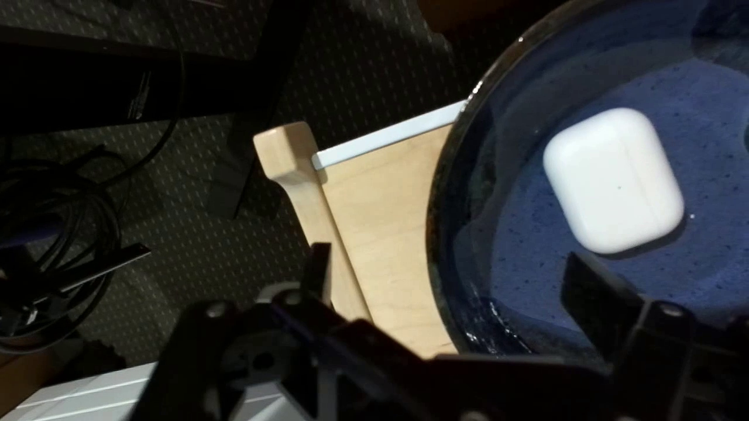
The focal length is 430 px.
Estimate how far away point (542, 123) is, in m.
0.185
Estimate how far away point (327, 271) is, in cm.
13.5
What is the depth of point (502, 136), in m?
0.185
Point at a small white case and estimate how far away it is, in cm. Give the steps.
Position in the image: (614, 182)
Edges: (586, 118), (640, 245)
Apparent size = √((640 - 586)² + (245 - 118)²) = 138 px
True size ≈ 6.4 cm
Distance from the camera = focal length · true size / apparent size = 430 · 6.4 / 138 = 19.9 cm
